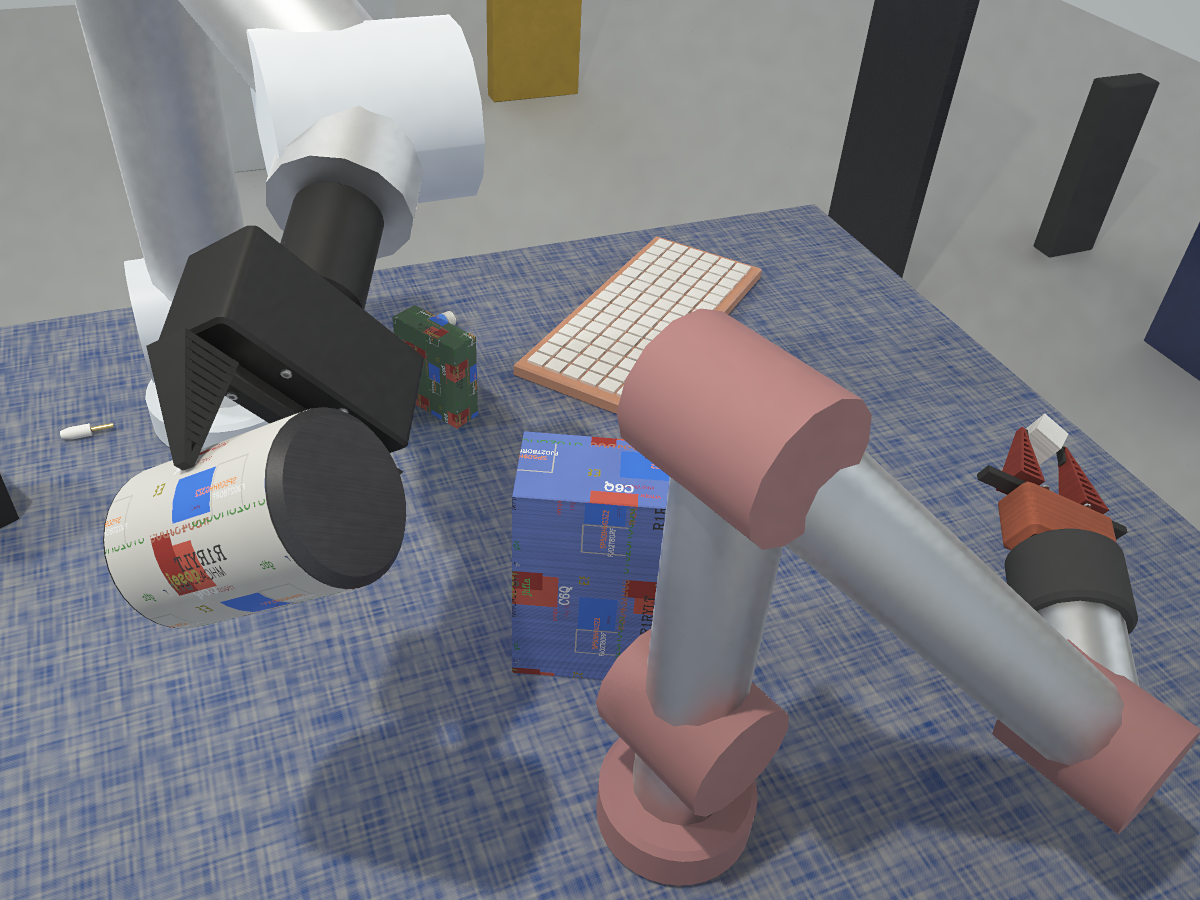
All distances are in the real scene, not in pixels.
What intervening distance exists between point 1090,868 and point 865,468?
0.356m

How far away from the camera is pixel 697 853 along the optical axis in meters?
0.580

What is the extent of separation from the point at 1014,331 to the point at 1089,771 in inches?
99.62

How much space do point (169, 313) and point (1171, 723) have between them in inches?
21.12

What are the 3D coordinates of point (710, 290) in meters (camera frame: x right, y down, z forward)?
(0.116, -0.168, 1.086)

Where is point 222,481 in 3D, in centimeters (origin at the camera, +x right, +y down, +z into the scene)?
(-14.5, 1.2, 39.7)

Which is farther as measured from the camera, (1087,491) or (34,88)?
(34,88)

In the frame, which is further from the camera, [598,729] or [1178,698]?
[1178,698]

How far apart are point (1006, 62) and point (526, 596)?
15.369 feet

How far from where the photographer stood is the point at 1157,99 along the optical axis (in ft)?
14.154

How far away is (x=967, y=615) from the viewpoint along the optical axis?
1.564 ft

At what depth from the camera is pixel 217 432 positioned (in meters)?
0.840

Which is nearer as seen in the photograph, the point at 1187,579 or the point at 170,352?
the point at 170,352

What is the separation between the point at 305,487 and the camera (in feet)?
1.285

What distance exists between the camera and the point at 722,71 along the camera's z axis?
428.5 centimetres

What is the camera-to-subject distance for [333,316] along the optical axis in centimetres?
47.3

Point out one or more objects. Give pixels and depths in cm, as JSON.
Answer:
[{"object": "box", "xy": [442, 365], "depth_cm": 87.5}, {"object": "keyboard", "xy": [632, 319], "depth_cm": 102.9}]

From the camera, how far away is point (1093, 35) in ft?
16.169
